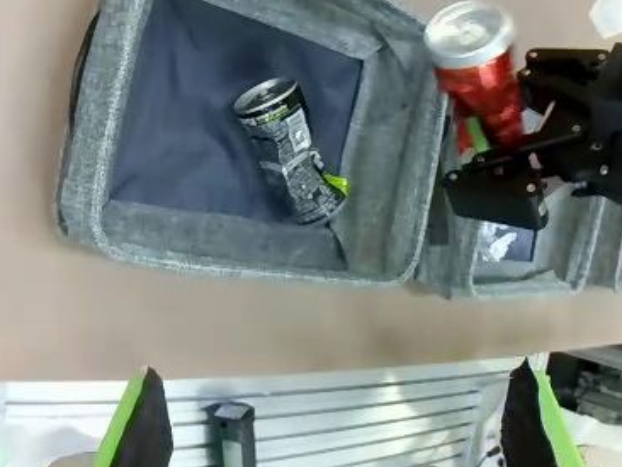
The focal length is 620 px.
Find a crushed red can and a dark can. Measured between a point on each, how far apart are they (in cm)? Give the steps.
Crushed red can: at (471, 36), depth ≈ 31.7 cm
Dark can: at (271, 112), depth ≈ 43.7 cm
Offset in the image plane ≈ 11.7 cm
Depth offset = 43.7 - 31.7 = 12.0 cm
Straight-line distance = sqrt(offset in the image plane^2 + depth offset^2) = sqrt(11.7^2 + 12.0^2) = 16.8 cm
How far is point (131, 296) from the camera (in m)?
0.444
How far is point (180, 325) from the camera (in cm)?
47.4
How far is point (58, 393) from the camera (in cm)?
55.0
